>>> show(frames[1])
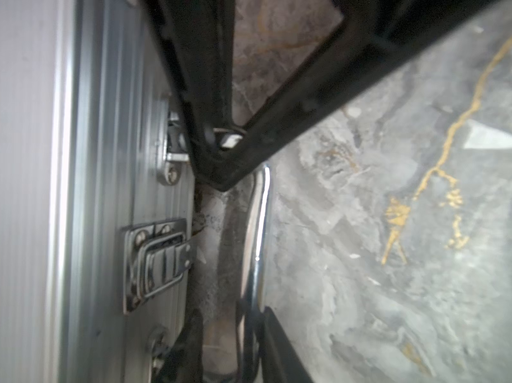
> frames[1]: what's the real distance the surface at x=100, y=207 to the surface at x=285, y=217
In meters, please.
~0.077 metres
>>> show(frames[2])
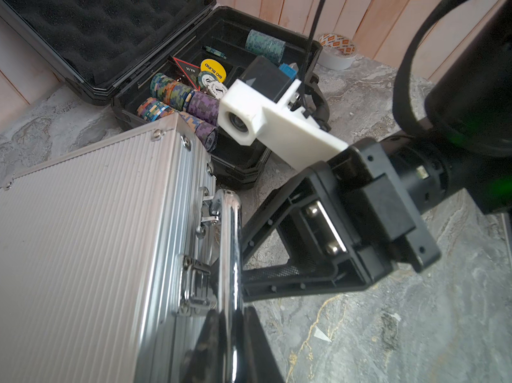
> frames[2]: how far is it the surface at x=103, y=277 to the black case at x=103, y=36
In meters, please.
I'd say 0.329 metres.
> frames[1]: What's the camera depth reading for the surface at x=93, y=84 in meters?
Looks like 0.056 metres.
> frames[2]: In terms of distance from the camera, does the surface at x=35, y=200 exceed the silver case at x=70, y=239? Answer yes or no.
yes
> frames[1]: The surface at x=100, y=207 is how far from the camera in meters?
Close to 0.059 metres.
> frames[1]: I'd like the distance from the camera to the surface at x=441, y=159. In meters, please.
Roughly 0.093 metres from the viewpoint.
